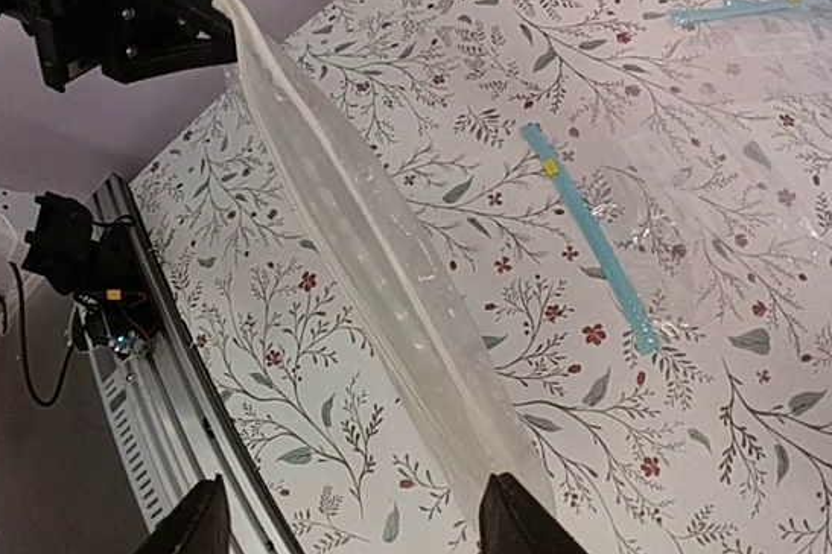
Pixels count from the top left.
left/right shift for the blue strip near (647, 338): 21.3cm to the right
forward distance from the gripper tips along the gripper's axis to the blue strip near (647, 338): 19.8cm
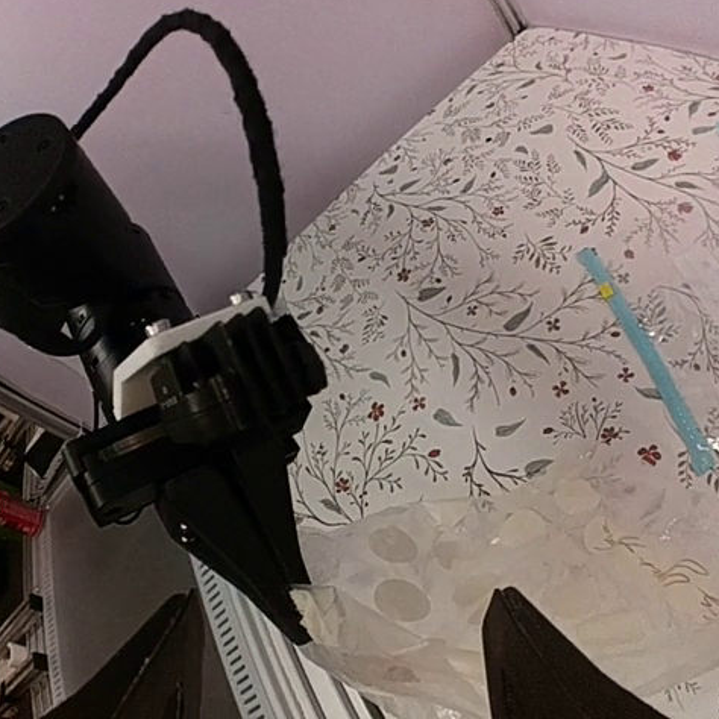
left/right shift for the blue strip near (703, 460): 25.1cm to the right
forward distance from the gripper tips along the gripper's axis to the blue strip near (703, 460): 16.6cm
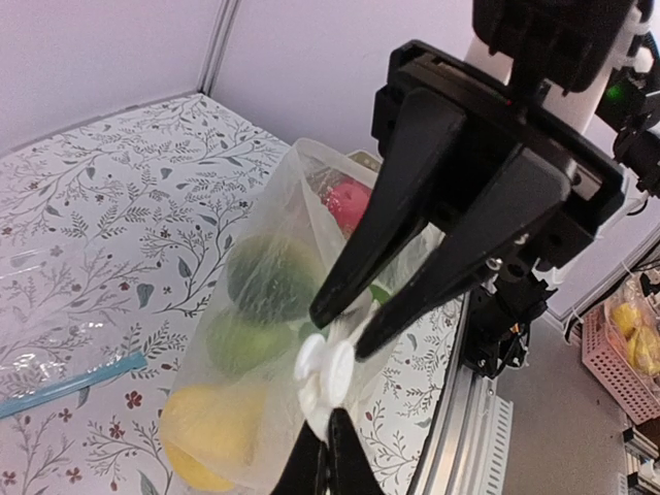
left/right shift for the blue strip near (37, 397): 25.9cm to the left
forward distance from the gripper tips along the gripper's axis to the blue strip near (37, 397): 7.5cm
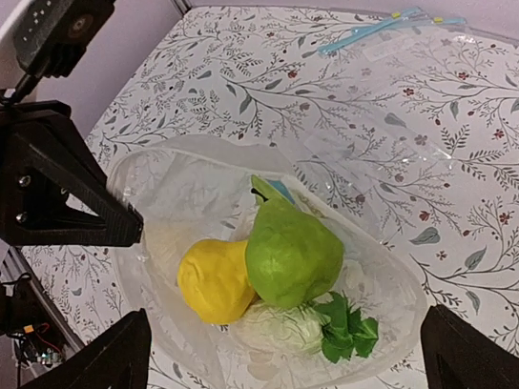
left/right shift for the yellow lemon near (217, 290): 5.1cm to the left
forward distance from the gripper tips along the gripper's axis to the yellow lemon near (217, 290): 11.3cm
